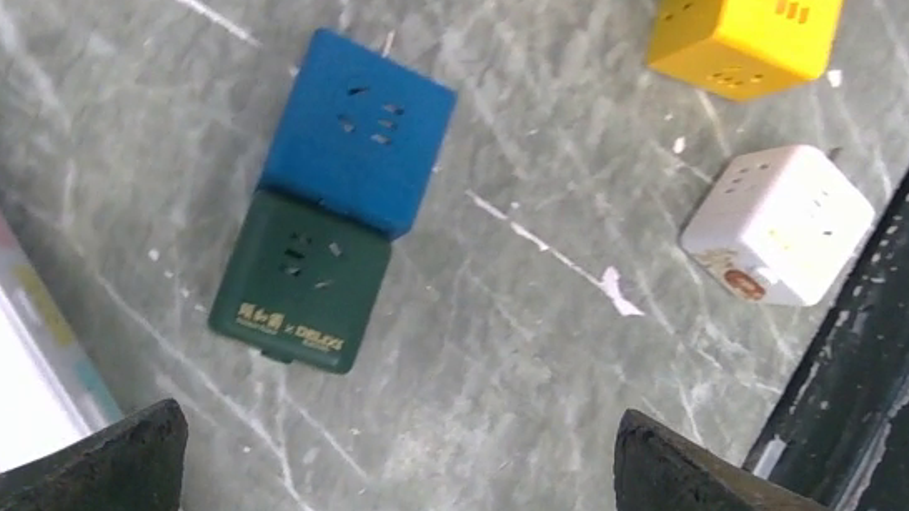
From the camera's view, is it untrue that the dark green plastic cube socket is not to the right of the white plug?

no

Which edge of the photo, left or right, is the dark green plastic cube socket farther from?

right

